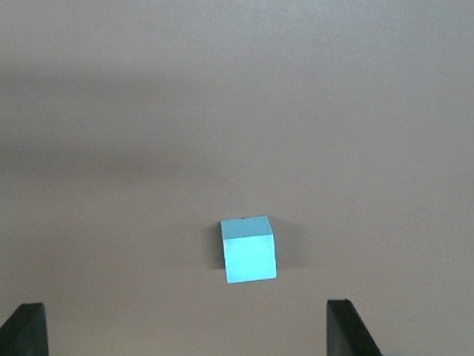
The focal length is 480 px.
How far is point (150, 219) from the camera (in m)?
0.627
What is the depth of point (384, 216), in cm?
63.4
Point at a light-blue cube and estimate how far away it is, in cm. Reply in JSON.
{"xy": [246, 249], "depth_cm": 58.3}
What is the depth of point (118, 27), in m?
0.568
